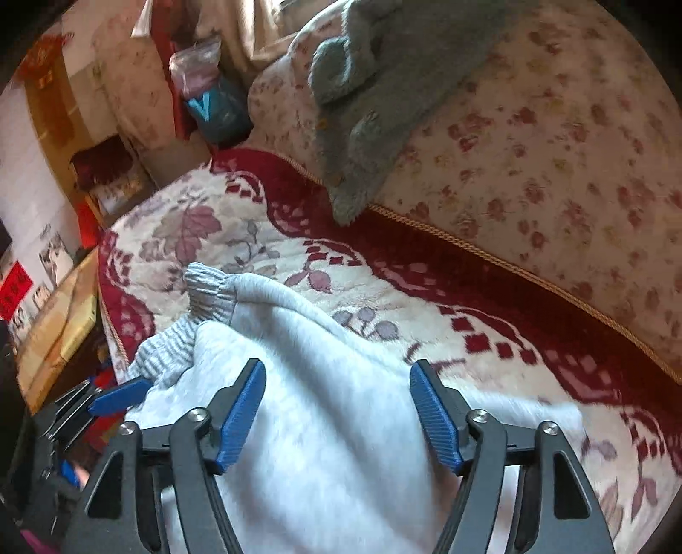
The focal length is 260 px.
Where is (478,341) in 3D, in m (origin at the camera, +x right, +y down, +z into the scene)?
(0.148, 0.051, 0.245)

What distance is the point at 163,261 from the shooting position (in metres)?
0.406

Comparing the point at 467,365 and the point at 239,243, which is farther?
the point at 239,243

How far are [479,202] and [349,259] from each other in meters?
0.207

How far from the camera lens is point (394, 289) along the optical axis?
1.053 feet

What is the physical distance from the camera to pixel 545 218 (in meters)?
0.236

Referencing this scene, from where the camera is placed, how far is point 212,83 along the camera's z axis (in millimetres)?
595

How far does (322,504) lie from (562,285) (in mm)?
339

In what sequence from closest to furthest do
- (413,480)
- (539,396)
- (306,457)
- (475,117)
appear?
(413,480) → (306,457) → (539,396) → (475,117)

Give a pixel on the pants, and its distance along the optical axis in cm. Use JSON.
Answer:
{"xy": [323, 426], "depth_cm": 11.3}

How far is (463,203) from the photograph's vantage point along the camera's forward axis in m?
0.312

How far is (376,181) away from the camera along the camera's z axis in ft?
1.262

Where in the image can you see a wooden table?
(56,323)

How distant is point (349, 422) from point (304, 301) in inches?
3.00

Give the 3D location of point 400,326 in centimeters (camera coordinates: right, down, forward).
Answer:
(6.7, 3.7, 27.6)

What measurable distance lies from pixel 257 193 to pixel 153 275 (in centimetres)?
26.3

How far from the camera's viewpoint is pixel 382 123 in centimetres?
32.2

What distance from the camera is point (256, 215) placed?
48.1cm

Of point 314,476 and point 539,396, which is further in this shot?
point 539,396
